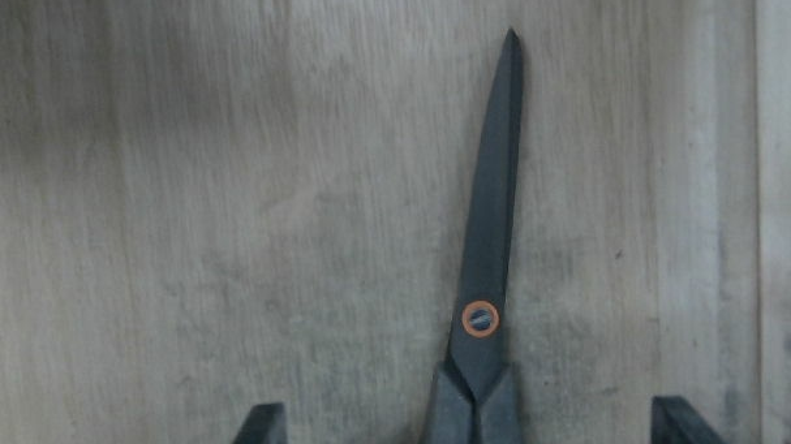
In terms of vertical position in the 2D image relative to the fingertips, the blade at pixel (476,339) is further up.
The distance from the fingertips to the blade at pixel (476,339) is 2.2 cm.
